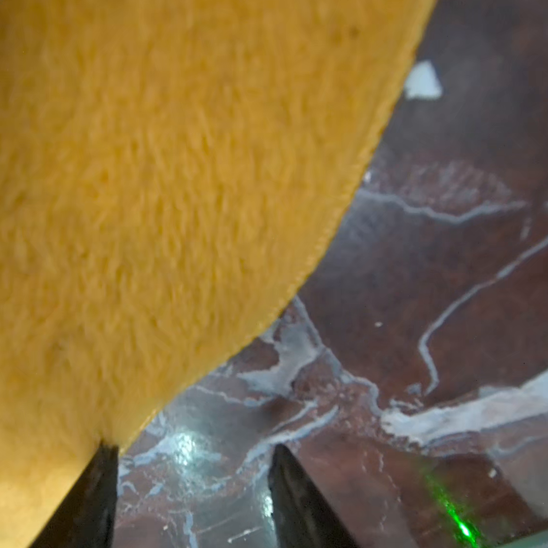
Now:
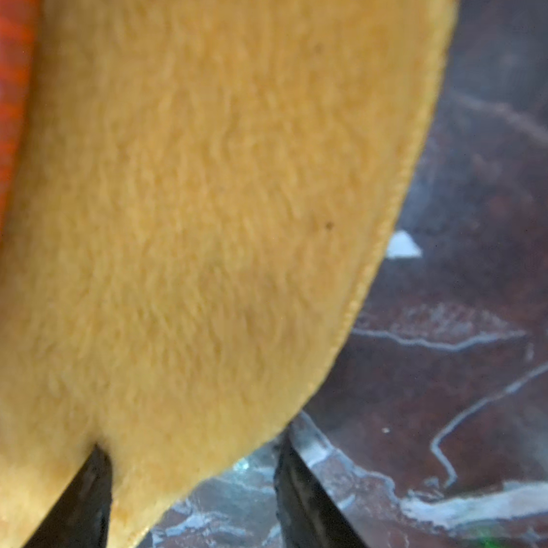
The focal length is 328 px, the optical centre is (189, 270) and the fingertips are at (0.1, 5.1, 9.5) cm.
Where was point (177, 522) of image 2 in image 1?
[147, 446]
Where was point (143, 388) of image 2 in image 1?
[128, 258]
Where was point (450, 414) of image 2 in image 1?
[442, 304]
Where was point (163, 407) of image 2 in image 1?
[150, 283]
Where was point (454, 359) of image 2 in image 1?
[455, 234]
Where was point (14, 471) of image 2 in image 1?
out of view
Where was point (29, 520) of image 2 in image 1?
out of view
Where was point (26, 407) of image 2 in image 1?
out of view
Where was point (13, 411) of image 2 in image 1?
out of view
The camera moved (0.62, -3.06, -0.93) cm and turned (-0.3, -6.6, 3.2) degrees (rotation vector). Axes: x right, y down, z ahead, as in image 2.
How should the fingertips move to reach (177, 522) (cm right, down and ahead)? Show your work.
Same point in image 1: (147, 446)
Lens distortion: small
Without the rotation = (147, 446) rotated by (0.3, 6.6, -3.2) degrees = (195, 444)
Disparity in y = 444 - 522 = -78 px
Pixels from centre = 444 - 270 = 174 px
Depth = (focal length * move down - pixels from centre * move ahead) / disparity = (328 * (-3.06) - 174 * (-0.93)) / (-78) = (-1003.68 - (-161.82)) / (-78) = -841.86 / (-78) = 10.8 cm
Right of the camera ~ -0.4 cm
Down from the camera ~ 7.8 cm
From the fingertips = (right, down, depth) - fingertips = (-0.4, 7.8, 10.8) - (0.1, 5.1, 9.5) = (-0.5, 2.7, 1.3) cm
Between the fingers? no
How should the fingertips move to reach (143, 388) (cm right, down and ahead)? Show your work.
Same point in image 1: (128, 258)
Lens distortion: small
Without the rotation = (128, 258) rotated by (0.3, 6.6, -3.2) degrees = (166, 259)
Disparity in y = 259 - 388 = -129 px
Pixels from centre = 259 - 270 = -11 px
Depth = (focal length * move down - pixels from centre * move ahead) / disparity = (328 * (-3.06) - (-11) * (-0.93)) / (-129) = (-1003.68 - 10.23) / (-129) = -1013.91 / (-129) = 7.9 cm
Right of the camera ~ -1.1 cm
Down from the camera ~ 2.6 cm
From the fingertips = (right, down, depth) - fingertips = (-1.1, 2.6, 7.9) - (0.1, 5.1, 9.5) = (-1.2, -2.5, -1.6) cm
Between the fingers? no
